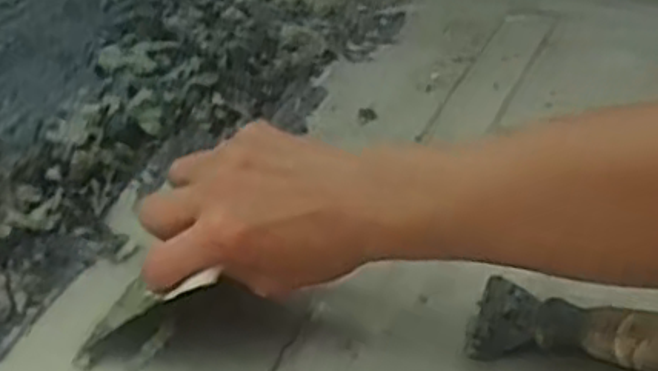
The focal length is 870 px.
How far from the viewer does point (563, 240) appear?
0.40m

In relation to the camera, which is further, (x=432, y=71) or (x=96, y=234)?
(x=432, y=71)

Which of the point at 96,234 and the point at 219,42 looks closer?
the point at 96,234

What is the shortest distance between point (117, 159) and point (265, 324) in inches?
7.84

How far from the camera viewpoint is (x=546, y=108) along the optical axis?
25.65 inches

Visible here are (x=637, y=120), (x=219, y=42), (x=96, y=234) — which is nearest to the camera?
(x=637, y=120)

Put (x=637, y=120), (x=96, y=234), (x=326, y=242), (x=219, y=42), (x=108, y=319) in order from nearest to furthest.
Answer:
(x=637, y=120), (x=326, y=242), (x=108, y=319), (x=96, y=234), (x=219, y=42)

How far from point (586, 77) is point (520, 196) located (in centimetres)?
31.2

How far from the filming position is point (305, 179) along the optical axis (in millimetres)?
454

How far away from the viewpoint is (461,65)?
2.320 ft

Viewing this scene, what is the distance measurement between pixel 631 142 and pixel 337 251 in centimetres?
15.3

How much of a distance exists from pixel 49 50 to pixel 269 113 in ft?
0.84

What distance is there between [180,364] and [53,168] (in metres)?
0.20

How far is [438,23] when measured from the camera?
784mm

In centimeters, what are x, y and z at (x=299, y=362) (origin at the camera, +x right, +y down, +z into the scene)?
(-1.6, 9.4, 46.0)

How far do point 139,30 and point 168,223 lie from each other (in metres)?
0.36

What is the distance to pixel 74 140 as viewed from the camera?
2.010 feet

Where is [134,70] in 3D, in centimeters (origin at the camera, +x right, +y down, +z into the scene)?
(-16.1, -9.6, 73.1)

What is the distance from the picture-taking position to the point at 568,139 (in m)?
0.39

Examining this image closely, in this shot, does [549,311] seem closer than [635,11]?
Yes

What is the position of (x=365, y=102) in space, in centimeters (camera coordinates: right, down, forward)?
(2.8, -6.4, 66.7)

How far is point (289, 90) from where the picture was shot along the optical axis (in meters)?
0.68

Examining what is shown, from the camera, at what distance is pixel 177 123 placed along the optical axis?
659 mm
